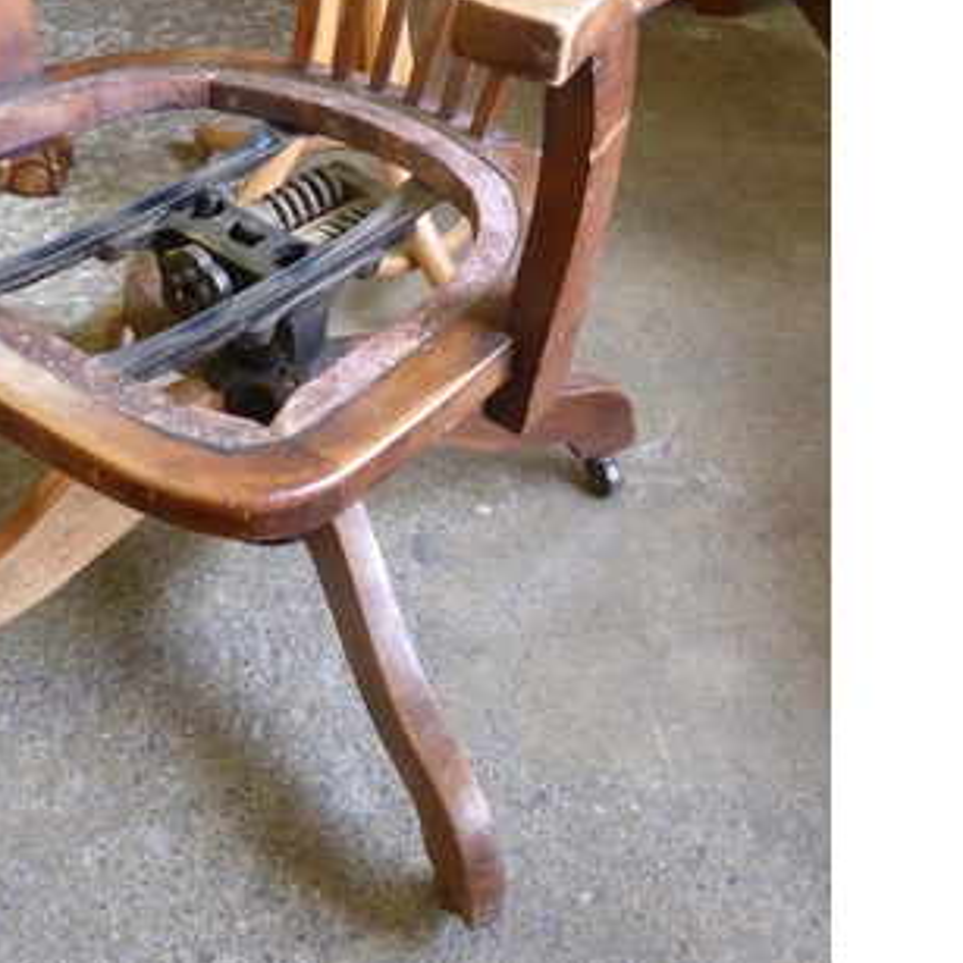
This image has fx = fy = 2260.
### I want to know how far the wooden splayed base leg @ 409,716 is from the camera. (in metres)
1.559 m.

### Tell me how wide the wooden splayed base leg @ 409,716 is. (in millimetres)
44 mm.

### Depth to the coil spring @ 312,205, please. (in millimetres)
1752 mm.

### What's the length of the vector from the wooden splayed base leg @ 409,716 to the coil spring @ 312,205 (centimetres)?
40.5 cm.

